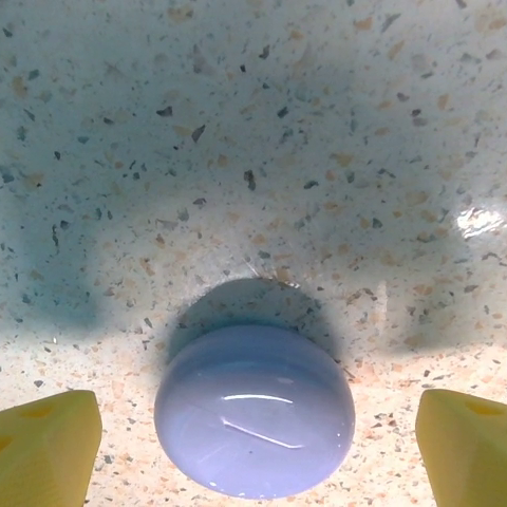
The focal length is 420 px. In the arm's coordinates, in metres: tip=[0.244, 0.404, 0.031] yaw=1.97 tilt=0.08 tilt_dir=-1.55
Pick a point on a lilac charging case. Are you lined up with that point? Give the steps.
Lilac charging case: pixel (254, 411)
Going straight down, the gripper lands at: (258, 411)
Gap right in the picture ≈ -0.001 m
Gap up in the picture ≈ 0.000 m
Picture right, in the arm's axes = (cos(yaw), sin(yaw)) = (cos(1.97), sin(1.97)) = (-0.389, 0.921)
Picture up, in the arm's axes = (-sin(yaw), cos(yaw)) = (-0.921, -0.389)
Move = gap right × picture right + gap up × picture up = -0.001 × (-0.389, 0.921) + 0.000 × (-0.921, -0.389) = (0.000, -0.001) m
Target = tip + move = (0.244, 0.404) + (0.000, -0.001) = (0.244, 0.403) m
Length of the move = √(0.000² + (-0.001)²) = 0.001 m
Lined up (within 0.02 m)? 0.001 < 0.02, so yes
